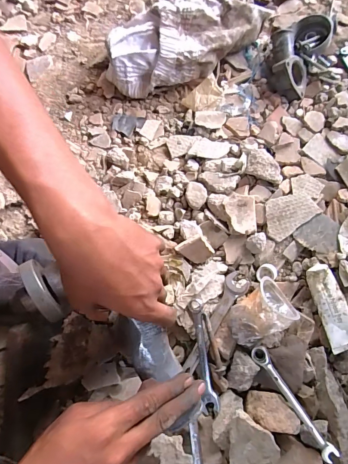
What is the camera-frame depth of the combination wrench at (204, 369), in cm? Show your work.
Edge pixels: (196, 299), (210, 414)
Physical size across the line of sight ~ 15.4 cm
Size in pixels = sqrt((210 - 196)**2 + (414 - 299)**2) = 116 px
Focal length ~ 320 px
Depth = focal length * physical size / size in pixels = 320 * 15.4 / 116 = 42.5 cm
